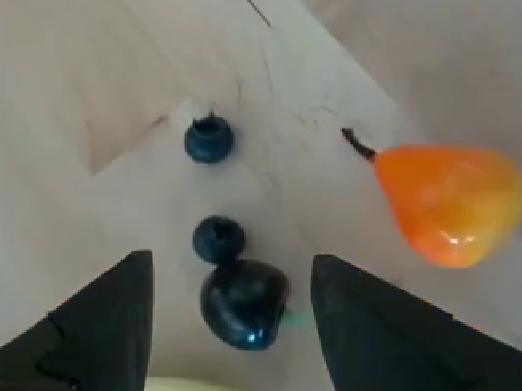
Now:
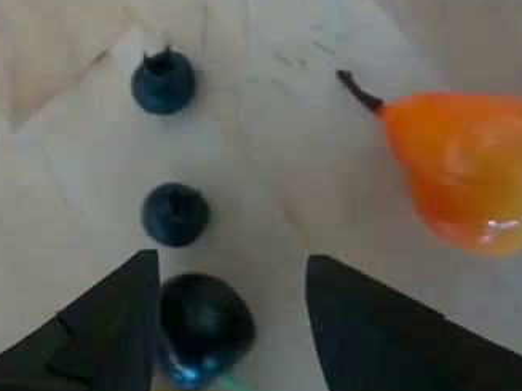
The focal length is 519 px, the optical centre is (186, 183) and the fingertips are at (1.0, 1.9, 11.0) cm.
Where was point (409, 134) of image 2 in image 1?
[392, 176]
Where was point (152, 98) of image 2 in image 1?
[200, 150]
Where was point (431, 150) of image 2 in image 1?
[409, 188]
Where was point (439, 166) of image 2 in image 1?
[415, 199]
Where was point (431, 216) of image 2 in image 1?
[411, 237]
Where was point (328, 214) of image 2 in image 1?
[338, 238]
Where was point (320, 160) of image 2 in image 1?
[330, 197]
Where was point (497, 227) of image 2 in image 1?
[457, 244]
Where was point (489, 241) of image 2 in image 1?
[452, 255]
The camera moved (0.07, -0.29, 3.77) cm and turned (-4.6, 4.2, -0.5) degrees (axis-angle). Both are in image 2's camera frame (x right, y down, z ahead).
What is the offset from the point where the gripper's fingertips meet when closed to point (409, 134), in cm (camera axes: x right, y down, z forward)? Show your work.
In image 1: (392, 176)
Lens distortion: small
Without the rotation = (392, 176) rotated by (4.6, -4.2, 0.5) degrees = (350, 136)
Parallax in x = 350 - 409 = -59 px
Pixels from centre = 350 - 186 = 164 px
Depth = (focal length × move right - pixels from centre × move ahead) / parallax = (519 × 0.07 - 164 × 3.77) / (-59) = (36.33 - 618.28) / (-59) = -581.95 / (-59) = 9.9 cm
Right of the camera = (x - centre x) × depth / focal length = (409 - 186) × 9.9 / 519 = 4.3 cm
Down from the camera = (y - centre y) × depth / focal length = (134 - 183) × 9.9 / 519 = -0.9 cm
From the fingertips = (right, down, depth) - fingertips = (4.3, -0.9, 9.9) - (1.0, 1.9, 11.0) = (3.3, -2.8, -1.1) cm
Would closing now pinch that exact spot? no
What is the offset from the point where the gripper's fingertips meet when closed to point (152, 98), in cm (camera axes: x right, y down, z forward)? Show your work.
In image 1: (200, 150)
Lens distortion: small
Without the rotation = (200, 150) rotated by (4.6, -4.2, 0.5) degrees = (162, 108)
Parallax in x = 162 - 152 = 10 px
Pixels from centre = 162 - 186 = -24 px
Depth = (focal length × move right - pixels from centre × move ahead) / parallax = (519 × 0.07 - (-24) × 3.77) / 10 = (36.33 - (-90.48)) / 10 = 126.81 / 10 = 12.7 cm
Right of the camera = (x - centre x) × depth / focal length = (152 - 186) × 12.7 / 519 = -0.8 cm
Down from the camera = (y - centre y) × depth / focal length = (98 - 183) × 12.7 / 519 = -2.1 cm
From the fingertips = (right, down, depth) - fingertips = (-0.8, -2.1, 12.7) - (1.0, 1.9, 11.0) = (-1.8, -4.0, 1.7) cm
Would closing now pinch that exact spot? no
